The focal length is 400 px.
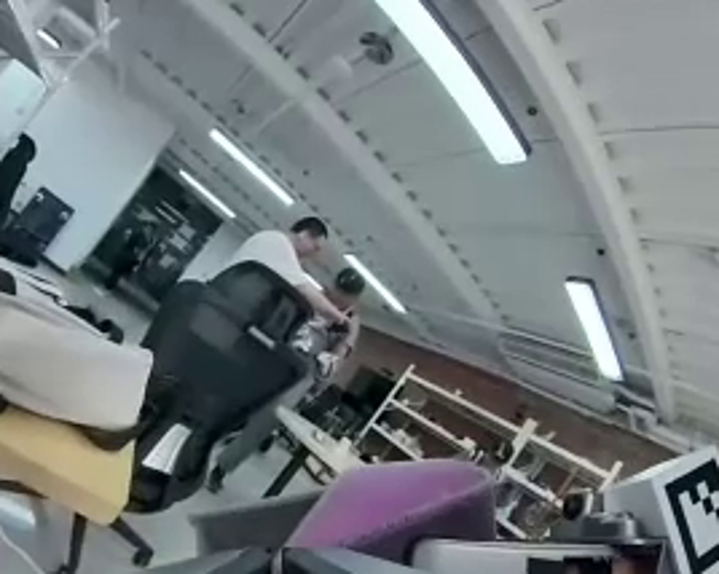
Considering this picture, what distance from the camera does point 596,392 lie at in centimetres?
394.8

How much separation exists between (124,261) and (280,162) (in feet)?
7.77

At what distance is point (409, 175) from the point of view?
3.70 metres

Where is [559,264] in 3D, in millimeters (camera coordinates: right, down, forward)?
(1635, -212, 3317)

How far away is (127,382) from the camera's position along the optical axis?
1.691 ft

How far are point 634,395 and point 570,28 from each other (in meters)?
3.34

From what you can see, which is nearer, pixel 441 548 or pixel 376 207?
pixel 441 548

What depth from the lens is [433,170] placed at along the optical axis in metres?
3.43

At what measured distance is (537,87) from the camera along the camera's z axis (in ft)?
6.26

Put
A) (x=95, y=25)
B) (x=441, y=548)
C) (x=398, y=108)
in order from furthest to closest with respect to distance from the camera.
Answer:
(x=398, y=108) → (x=95, y=25) → (x=441, y=548)

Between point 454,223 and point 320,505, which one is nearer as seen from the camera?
point 320,505

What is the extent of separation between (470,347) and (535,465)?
1.66 m

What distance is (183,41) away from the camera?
3650mm

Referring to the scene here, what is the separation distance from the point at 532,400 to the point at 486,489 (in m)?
4.86

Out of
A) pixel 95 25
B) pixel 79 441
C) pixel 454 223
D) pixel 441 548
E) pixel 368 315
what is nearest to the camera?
pixel 441 548

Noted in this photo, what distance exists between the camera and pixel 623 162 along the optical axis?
7.151 ft

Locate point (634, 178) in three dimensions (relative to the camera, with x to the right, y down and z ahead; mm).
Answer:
(1575, -646, 2208)

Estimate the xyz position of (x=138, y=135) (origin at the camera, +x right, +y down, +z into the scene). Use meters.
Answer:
(-2.965, -2.225, 5.053)

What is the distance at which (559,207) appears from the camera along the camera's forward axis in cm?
283.5

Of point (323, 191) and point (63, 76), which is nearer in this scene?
point (63, 76)

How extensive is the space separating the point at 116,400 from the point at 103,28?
2431 millimetres

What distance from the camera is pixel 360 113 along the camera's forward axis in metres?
3.33

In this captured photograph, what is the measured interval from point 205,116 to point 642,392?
5679 millimetres
